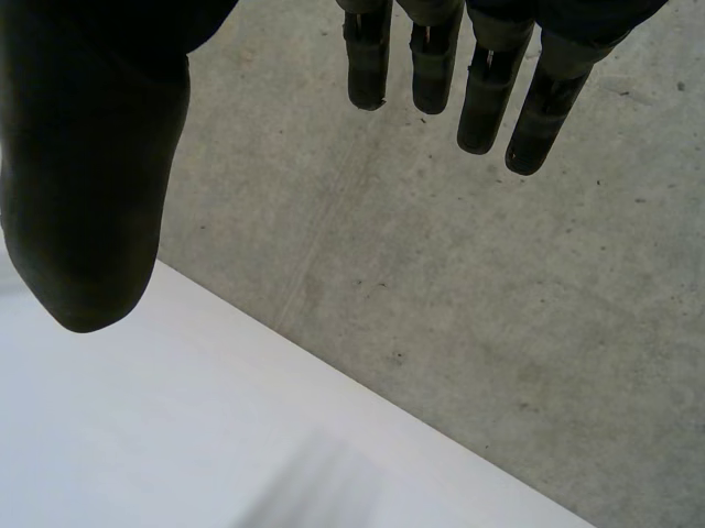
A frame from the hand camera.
Between the surface at (96, 396) and the surface at (342, 397), the distance is 33.8 cm.
Between the surface at (307, 92) and the surface at (466, 301), the distance is 42.5 cm.
Between the surface at (678, 265) and the surface at (587, 355), the distance is 17.0 cm.
Of the surface at (466, 301) and the surface at (141, 359), the lower depth value goes to the surface at (141, 359).
